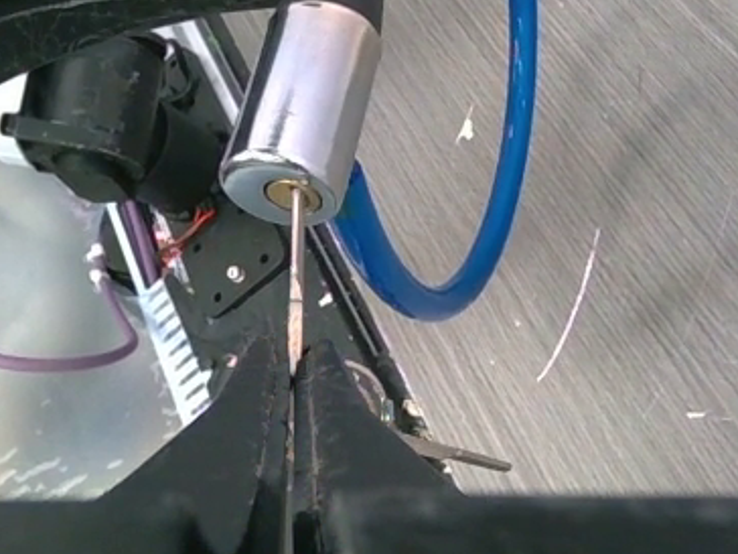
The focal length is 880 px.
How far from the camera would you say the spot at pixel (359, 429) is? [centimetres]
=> ~10 centimetres
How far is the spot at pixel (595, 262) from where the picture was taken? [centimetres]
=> ~43 centimetres
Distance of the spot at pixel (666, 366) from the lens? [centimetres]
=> ~41 centimetres
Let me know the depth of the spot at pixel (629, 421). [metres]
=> ~0.41 metres
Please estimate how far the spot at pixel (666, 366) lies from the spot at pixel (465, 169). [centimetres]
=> ~15 centimetres
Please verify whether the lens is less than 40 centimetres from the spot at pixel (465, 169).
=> no
